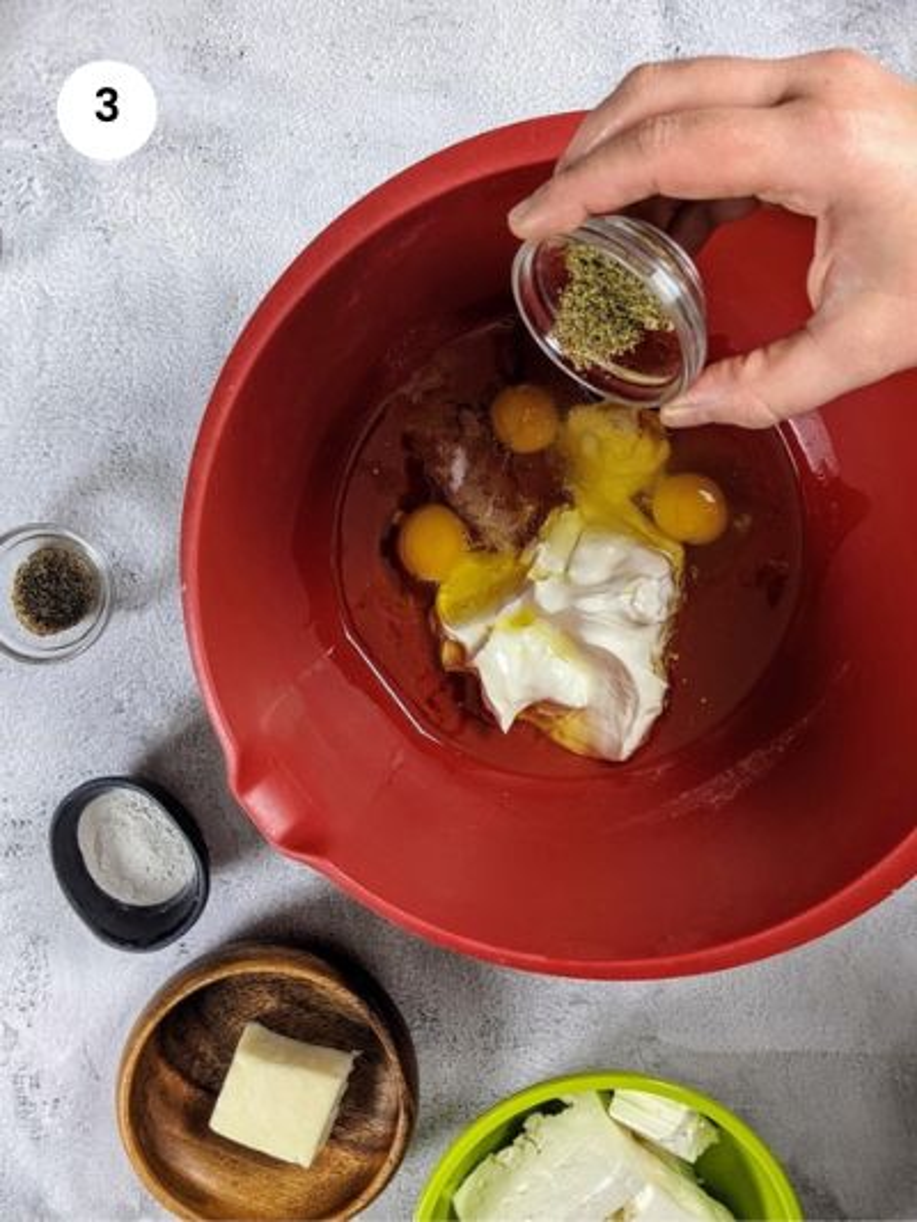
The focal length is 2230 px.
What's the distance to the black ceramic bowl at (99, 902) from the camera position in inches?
35.3
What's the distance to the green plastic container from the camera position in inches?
36.5
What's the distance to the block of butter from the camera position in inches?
34.7
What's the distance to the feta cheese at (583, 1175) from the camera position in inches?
35.3
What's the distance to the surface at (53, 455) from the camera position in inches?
34.9
